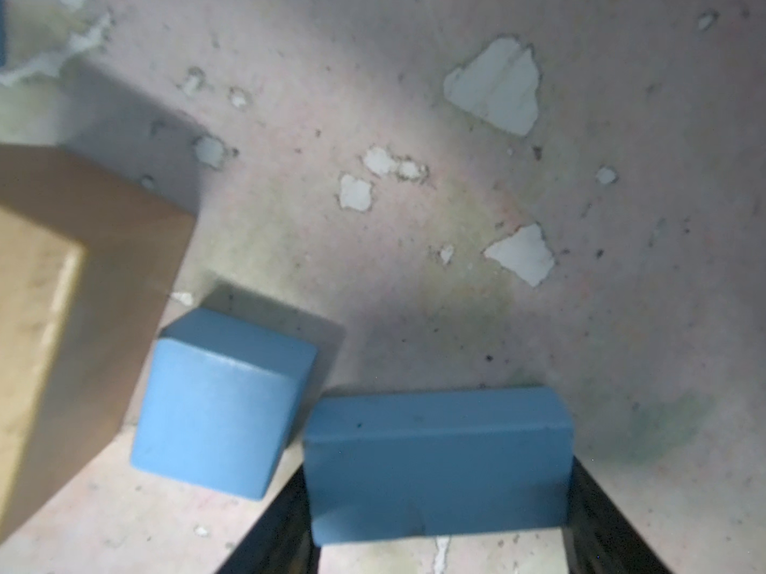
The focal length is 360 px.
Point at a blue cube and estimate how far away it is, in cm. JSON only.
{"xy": [224, 399], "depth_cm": 7.5}
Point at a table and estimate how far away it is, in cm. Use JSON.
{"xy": [636, 180], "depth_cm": 8.6}
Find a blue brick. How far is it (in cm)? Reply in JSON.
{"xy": [439, 449], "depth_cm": 8.0}
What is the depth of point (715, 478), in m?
0.109
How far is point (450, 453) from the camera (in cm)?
8.0
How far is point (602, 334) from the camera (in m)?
0.095
